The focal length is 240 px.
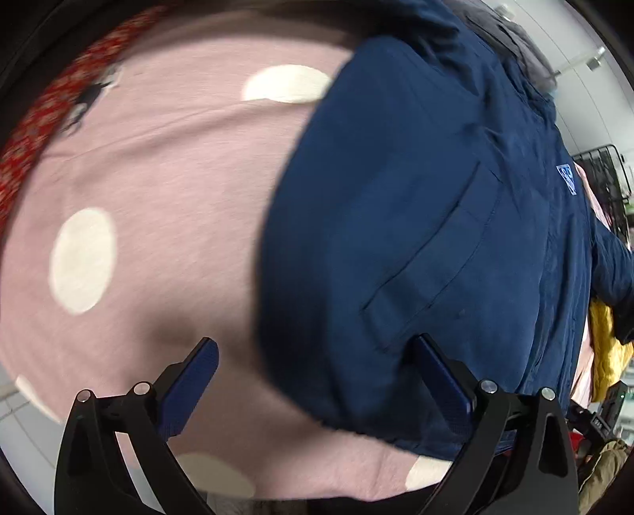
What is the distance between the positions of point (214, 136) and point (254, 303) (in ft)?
0.330

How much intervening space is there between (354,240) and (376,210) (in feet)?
0.064

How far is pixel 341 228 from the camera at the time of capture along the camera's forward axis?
11.2 cm

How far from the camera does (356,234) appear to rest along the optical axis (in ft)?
0.369

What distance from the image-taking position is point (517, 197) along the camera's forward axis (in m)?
0.136

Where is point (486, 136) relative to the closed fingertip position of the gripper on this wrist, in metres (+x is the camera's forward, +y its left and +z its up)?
(0.009, -0.135, 0.140)

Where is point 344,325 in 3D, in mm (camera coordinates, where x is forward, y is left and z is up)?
(107, -12, -25)

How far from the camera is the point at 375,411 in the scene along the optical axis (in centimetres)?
10.8

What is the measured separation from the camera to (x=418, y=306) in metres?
0.112

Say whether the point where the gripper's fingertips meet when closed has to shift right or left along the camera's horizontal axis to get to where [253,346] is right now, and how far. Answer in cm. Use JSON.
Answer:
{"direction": "left", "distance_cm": 3.5}

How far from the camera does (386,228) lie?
115mm

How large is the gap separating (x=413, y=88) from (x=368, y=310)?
0.542 ft

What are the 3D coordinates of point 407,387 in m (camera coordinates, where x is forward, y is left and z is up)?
(0.108, -0.046, -0.060)

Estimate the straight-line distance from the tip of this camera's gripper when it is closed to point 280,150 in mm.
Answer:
106

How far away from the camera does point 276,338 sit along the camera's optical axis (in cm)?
11.9

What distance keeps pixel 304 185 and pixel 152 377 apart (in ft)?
0.451

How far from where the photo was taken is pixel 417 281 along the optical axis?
4.42 inches

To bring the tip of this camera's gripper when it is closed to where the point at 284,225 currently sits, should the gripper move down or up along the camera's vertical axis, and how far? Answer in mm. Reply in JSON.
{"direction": "up", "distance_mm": 56}

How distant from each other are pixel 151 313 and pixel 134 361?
32 millimetres

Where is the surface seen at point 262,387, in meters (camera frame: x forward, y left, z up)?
(0.123, 0.031, -0.067)

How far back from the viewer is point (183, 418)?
68 millimetres

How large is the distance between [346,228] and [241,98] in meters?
0.117
